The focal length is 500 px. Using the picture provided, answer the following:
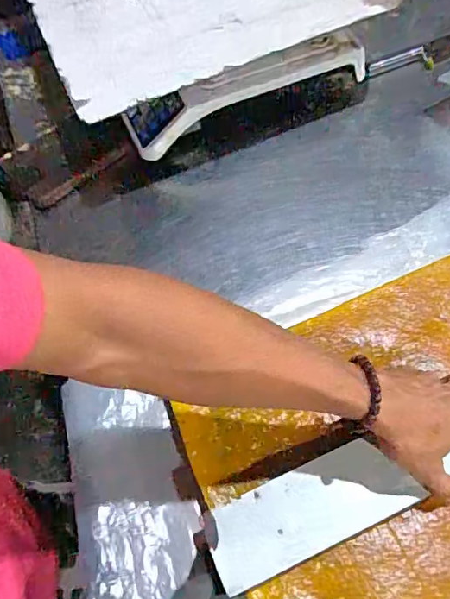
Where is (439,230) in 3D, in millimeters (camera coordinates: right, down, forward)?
(267, -85, 607)

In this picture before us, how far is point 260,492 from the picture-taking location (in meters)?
0.43

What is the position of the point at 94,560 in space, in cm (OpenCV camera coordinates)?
(-11.9, 24.2, 46.3)

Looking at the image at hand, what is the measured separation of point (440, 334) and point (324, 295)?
5.46 inches

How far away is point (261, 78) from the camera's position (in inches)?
25.68

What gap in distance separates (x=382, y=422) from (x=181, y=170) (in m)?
0.48

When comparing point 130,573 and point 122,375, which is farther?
point 130,573

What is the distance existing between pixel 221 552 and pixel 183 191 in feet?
1.56

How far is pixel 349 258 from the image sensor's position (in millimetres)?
604

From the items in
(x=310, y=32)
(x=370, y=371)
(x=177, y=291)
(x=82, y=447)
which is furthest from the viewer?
(x=310, y=32)

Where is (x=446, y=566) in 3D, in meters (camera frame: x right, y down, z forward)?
(0.192, 0.231, 0.401)

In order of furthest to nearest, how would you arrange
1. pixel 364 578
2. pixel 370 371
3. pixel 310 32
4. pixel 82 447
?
1. pixel 310 32
2. pixel 82 447
3. pixel 364 578
4. pixel 370 371

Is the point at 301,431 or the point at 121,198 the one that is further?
the point at 121,198

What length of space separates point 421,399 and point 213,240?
14.41 inches

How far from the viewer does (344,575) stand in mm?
407

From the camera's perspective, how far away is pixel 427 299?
529mm

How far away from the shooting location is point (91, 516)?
0.49 metres

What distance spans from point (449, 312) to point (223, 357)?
0.32 metres

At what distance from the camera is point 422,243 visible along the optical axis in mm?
602

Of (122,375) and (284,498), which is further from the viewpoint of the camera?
(284,498)

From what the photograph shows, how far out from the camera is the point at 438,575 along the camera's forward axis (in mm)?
398

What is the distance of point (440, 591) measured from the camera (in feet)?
1.28

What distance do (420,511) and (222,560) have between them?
0.18 m
